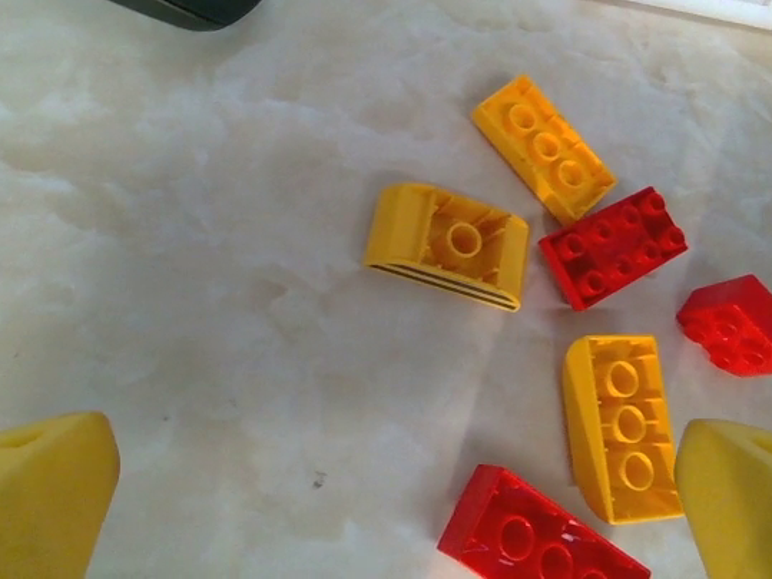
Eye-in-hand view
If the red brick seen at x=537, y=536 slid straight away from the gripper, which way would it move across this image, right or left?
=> right
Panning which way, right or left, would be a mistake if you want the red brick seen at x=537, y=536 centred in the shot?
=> left
